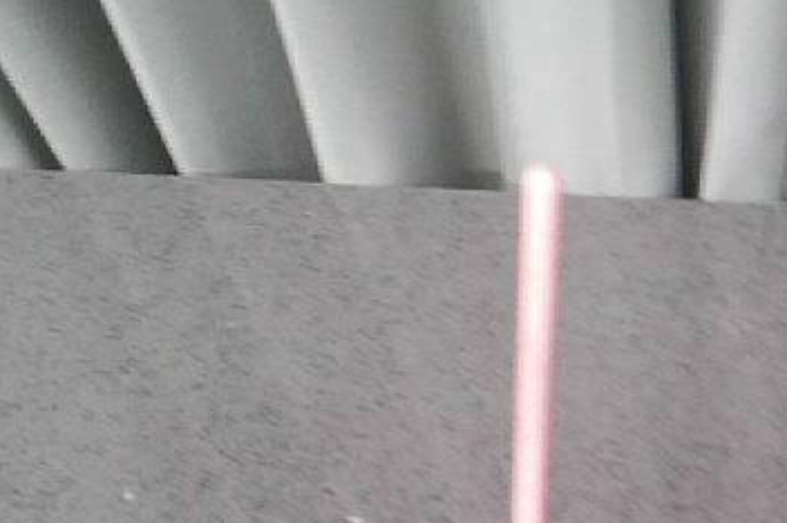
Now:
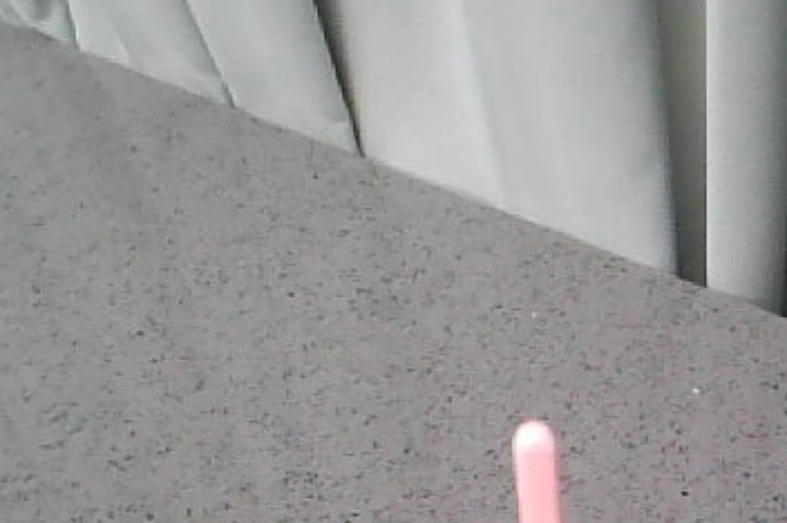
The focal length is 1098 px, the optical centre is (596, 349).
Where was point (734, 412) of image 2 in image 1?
[92, 257]
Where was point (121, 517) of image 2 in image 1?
out of view
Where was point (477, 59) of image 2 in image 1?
out of view
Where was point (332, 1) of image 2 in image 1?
out of view
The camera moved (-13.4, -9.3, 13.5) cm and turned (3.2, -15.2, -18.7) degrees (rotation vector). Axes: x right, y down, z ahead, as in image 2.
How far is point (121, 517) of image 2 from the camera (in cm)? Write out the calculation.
In image 1: out of view, so can't triangulate
Estimated depth ≈ 42.8 cm
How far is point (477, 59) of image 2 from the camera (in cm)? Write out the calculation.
In image 1: out of view, so can't triangulate
Estimated depth ≈ 50.2 cm
